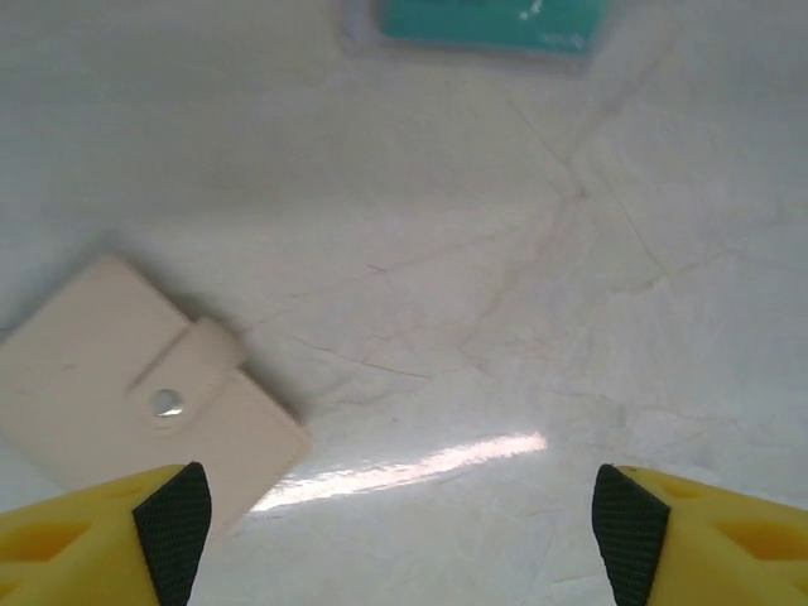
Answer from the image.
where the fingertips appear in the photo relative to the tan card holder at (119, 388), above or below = below
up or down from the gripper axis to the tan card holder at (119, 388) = down
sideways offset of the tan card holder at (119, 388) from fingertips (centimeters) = left by 11
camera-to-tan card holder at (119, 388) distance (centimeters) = 19
